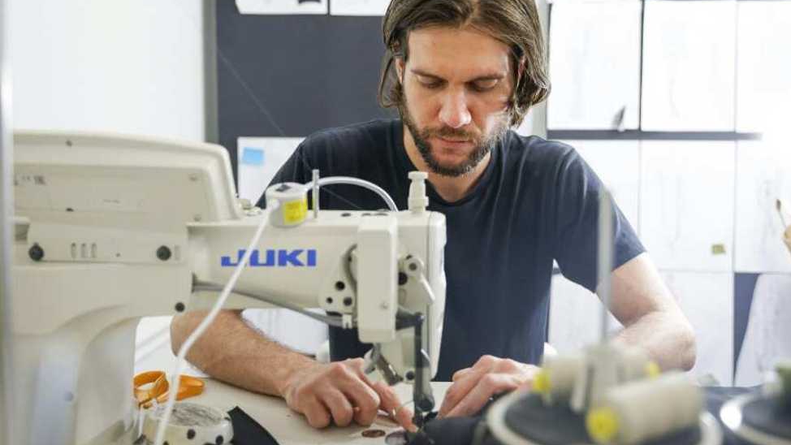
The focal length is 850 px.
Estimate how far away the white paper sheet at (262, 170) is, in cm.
287.9
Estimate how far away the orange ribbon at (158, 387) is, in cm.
143.7
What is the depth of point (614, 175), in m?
2.83
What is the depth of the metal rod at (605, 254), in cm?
65.2
